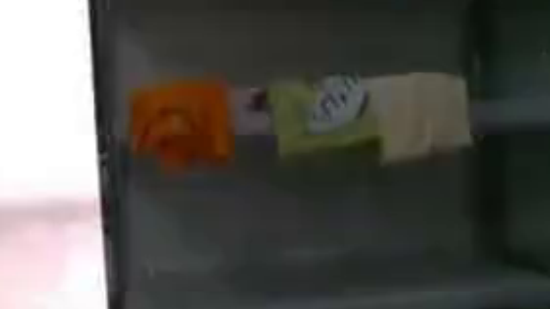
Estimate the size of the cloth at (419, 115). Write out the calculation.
True size ≈ 15.5 cm
Opposite edges: (413, 73), (426, 155)
Size in the image = √((426 − 413)² + (155 − 73)²) = 83 px
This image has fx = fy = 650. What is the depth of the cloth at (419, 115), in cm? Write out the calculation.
Depth = focal length × true size / size in the image = 650 × 15.5 / 83 = 121.4 cm
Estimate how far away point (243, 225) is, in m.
1.551
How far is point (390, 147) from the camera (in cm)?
118.4
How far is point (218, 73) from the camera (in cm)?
154.2
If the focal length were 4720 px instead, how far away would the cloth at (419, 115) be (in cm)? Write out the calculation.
Depth = focal length × true size / size in the image = 4720 × 15.5 / 83 = 881.4 cm
